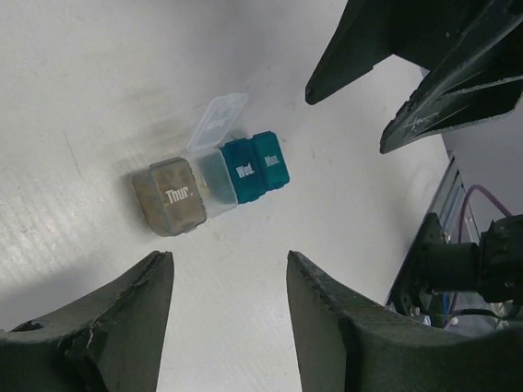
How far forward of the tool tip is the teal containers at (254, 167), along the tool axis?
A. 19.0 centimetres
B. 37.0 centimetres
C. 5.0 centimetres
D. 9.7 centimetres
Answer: D.
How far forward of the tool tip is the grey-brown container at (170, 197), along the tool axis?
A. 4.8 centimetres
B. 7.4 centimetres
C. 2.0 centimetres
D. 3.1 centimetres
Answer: A.
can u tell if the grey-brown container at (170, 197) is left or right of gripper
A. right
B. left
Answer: B.
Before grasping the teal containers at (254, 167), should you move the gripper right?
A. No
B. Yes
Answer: B.
